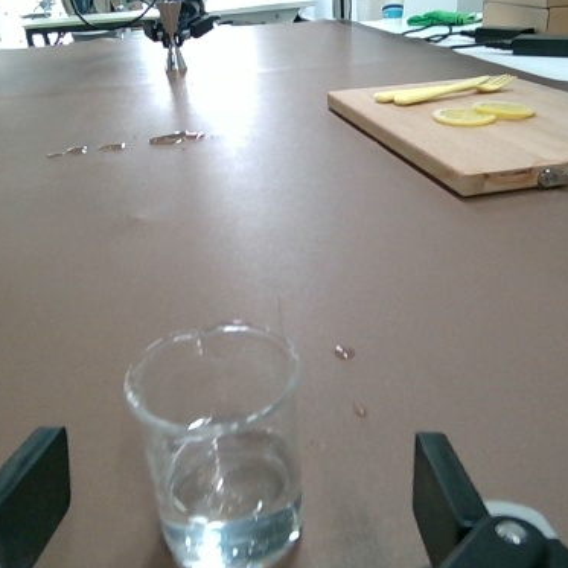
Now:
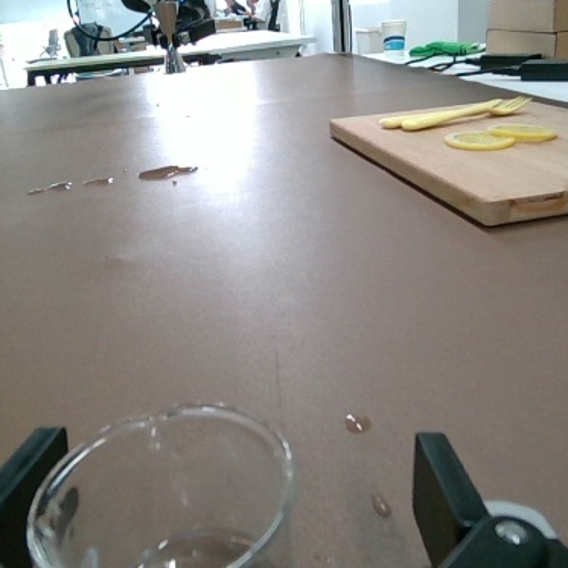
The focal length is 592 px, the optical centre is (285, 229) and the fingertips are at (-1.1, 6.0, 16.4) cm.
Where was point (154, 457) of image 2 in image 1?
[200, 361]
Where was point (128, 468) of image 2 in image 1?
[182, 371]
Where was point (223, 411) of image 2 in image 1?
[249, 328]
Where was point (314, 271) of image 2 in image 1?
[311, 233]
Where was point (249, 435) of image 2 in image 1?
[270, 345]
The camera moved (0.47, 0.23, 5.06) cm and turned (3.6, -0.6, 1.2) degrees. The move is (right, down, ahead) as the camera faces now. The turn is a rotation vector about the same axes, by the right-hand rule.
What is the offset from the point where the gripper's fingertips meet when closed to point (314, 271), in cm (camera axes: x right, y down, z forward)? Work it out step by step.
Same point in image 1: (311, 233)
Lens distortion: small
Without the rotation = (311, 233) rotated by (-3.6, 0.6, -1.2) degrees = (318, 270)
Shift in x = 318 - 314 = 4 px, too small to triangulate
Depth by eye ≈ 33.4 cm
Right of the camera = (x - centre x) * depth / focal length = (314 - 285) * 33.4 / 592 = 1.6 cm
Down from the camera = (y - centre y) * depth / focal length = (271 - 229) * 33.4 / 592 = 2.4 cm
Offset = (right, down, depth) - fingertips = (1.6, 2.4, 33.4) - (-1.1, 6.0, 16.4) = (2.7, -3.6, 17.0) cm
Between the fingers? no
